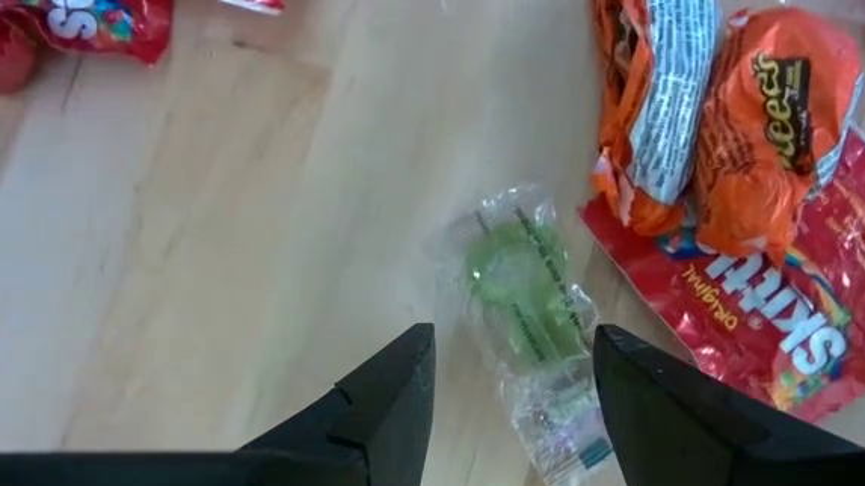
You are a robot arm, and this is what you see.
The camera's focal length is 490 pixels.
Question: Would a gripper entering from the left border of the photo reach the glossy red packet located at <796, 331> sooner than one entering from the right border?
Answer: no

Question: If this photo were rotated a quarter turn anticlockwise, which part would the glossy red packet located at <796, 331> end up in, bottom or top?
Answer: top

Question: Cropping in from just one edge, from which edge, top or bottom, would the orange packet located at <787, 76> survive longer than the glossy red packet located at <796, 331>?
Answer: bottom

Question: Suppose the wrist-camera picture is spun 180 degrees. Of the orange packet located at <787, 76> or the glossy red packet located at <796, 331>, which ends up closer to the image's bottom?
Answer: the orange packet

